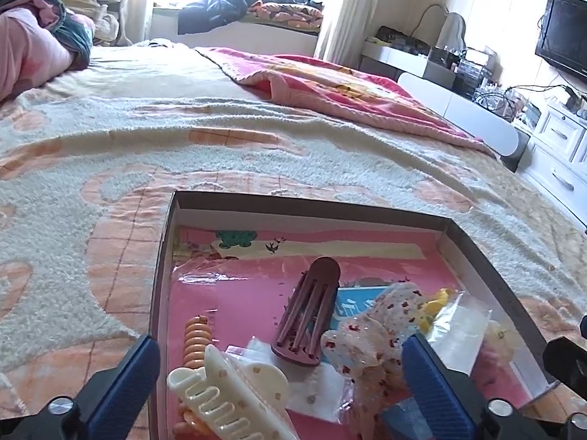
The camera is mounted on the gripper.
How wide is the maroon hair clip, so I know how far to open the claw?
approximately 3.2 cm
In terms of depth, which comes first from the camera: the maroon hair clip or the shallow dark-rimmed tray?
the maroon hair clip
